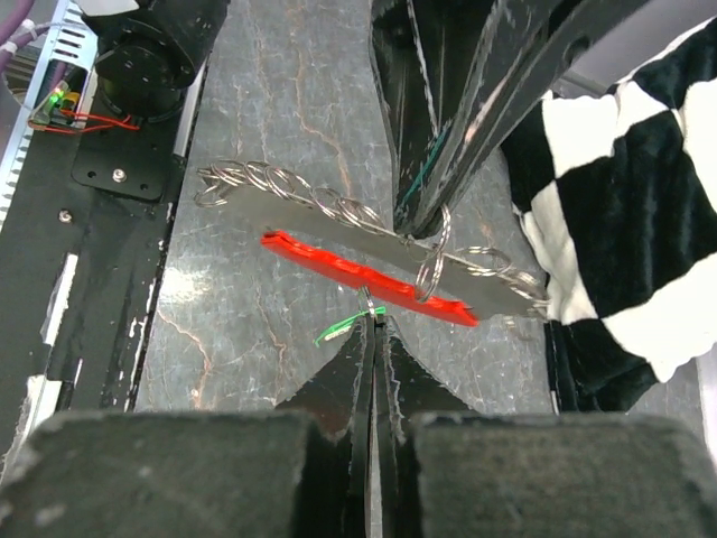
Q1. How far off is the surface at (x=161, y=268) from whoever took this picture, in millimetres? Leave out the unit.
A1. 419

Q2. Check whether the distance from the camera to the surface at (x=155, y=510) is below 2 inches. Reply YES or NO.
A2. YES.

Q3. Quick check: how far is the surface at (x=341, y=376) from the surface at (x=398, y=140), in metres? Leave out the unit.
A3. 0.107

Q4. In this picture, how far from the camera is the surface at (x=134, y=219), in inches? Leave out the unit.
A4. 16.5

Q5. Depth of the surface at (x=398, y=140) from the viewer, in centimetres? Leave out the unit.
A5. 17.7

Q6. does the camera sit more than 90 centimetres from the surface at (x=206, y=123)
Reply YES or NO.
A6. NO.

